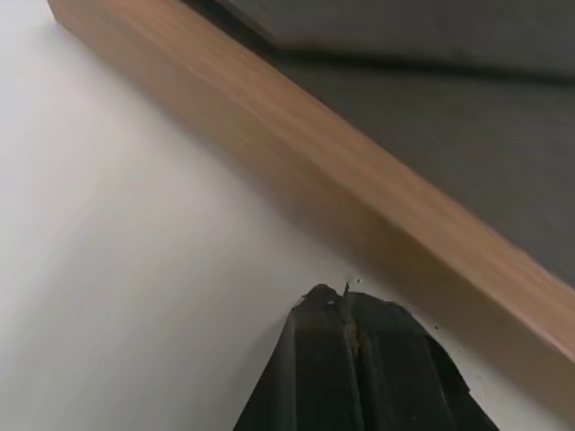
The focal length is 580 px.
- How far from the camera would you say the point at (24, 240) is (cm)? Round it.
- Approx. 11 centimetres
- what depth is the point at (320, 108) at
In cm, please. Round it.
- Approx. 9 centimetres
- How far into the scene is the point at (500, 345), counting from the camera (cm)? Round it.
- Approx. 9 centimetres
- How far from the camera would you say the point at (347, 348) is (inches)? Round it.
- Approx. 3 inches
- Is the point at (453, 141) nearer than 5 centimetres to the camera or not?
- No
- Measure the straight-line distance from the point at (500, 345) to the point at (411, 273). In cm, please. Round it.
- Approx. 2 centimetres
